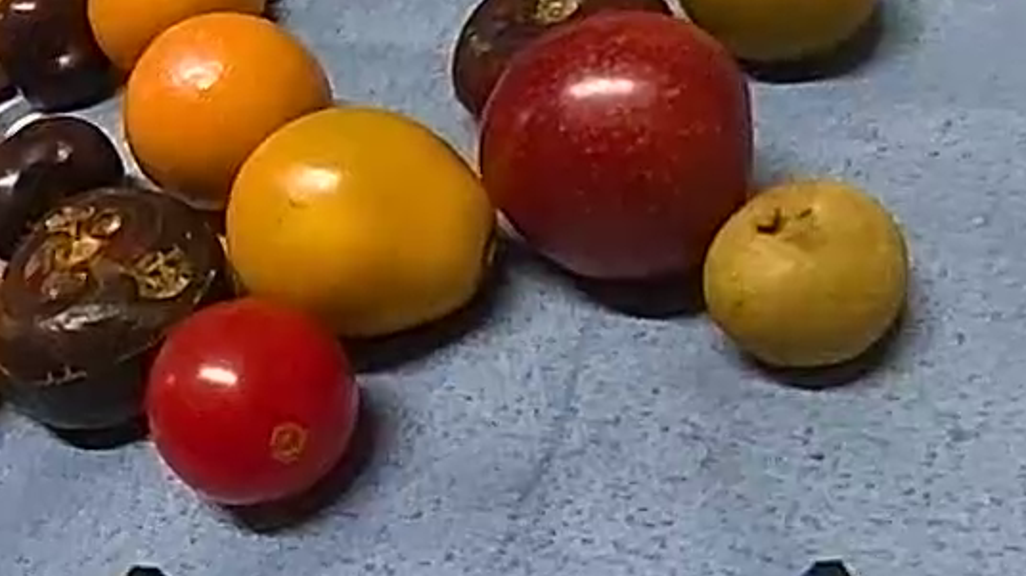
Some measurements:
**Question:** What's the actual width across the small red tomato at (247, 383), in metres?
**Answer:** 0.03

